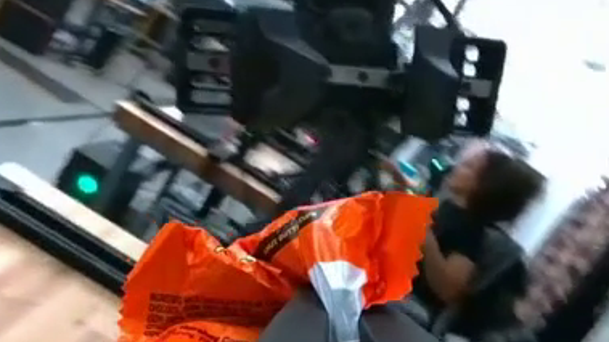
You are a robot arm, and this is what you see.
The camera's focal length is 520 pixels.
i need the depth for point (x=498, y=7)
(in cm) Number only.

503.0

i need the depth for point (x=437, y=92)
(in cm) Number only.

25.6

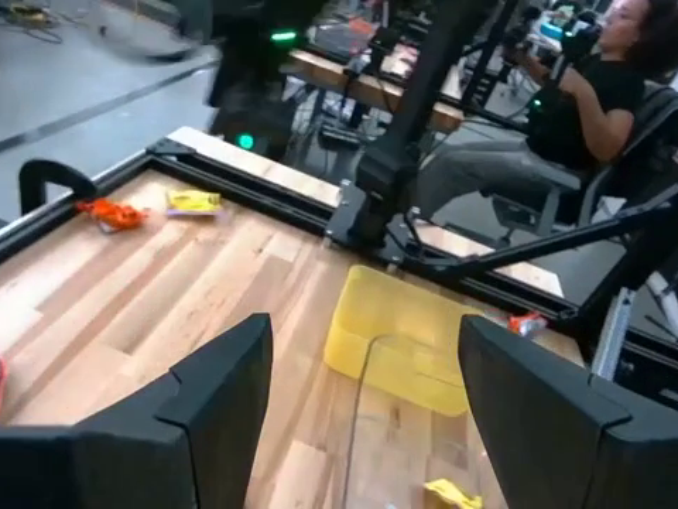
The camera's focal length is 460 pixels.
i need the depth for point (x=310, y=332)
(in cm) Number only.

55.5

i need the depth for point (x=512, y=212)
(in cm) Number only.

216.3

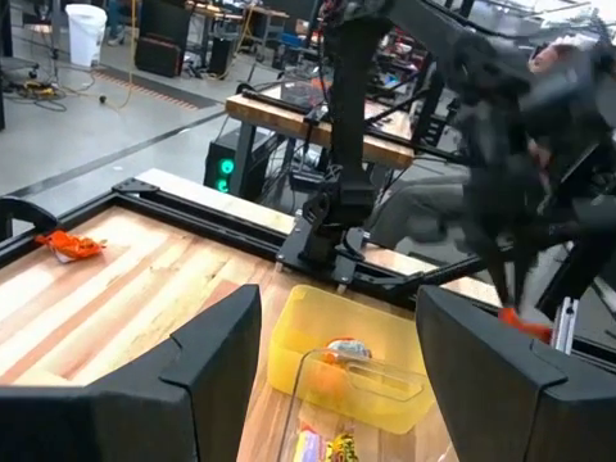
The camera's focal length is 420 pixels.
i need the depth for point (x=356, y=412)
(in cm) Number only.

45.0

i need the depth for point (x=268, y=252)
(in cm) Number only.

69.9

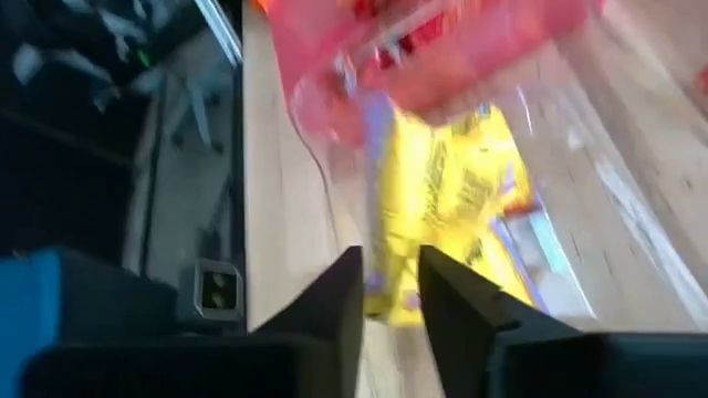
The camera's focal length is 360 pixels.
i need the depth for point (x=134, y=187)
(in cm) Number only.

209.2

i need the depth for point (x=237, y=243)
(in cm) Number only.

35.7

